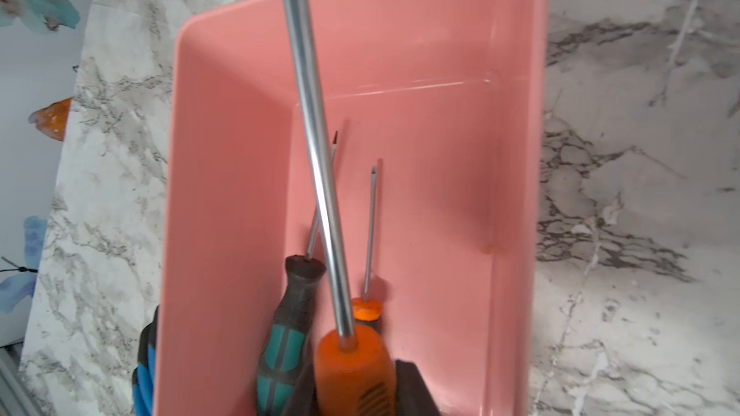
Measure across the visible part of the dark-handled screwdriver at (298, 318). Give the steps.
True size ≈ 2.3 cm
Edge pixels: (275, 312), (312, 322)
Size in the image = √((312 − 275)² + (322 − 312)²) = 38 px
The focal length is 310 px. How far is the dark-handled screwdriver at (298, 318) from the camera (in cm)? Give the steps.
Depth = focal length × true size ÷ size in the image = 310 × 2.3 ÷ 38 = 18.8 cm
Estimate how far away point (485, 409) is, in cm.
15.5
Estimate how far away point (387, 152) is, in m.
0.182
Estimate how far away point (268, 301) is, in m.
0.196
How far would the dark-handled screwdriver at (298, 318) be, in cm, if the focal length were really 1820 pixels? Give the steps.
Depth = focal length × true size ÷ size in the image = 1820 × 2.3 ÷ 38 = 110.2 cm
